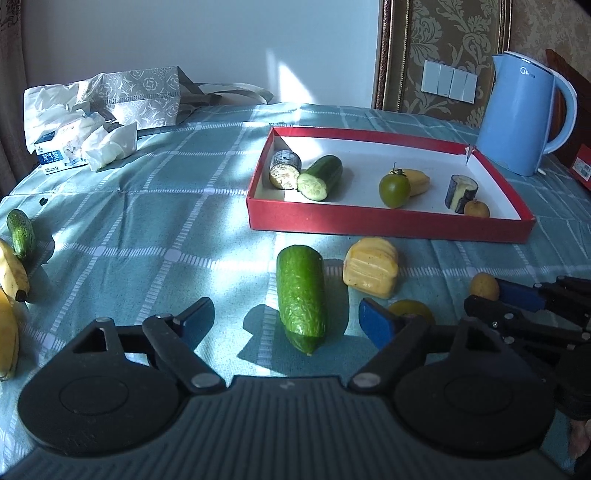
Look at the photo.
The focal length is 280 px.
> To increase the gap between the cut cucumber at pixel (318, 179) and the blue kettle by moving only the cut cucumber, do I sweep it right or left in the image?
a: right
b: left
b
> If a tool sweeps the green tomato at pixel (395, 185) rightward in the camera image, does the green tomato at pixel (395, 185) get closer to the blue kettle?
a: no
b: yes
b
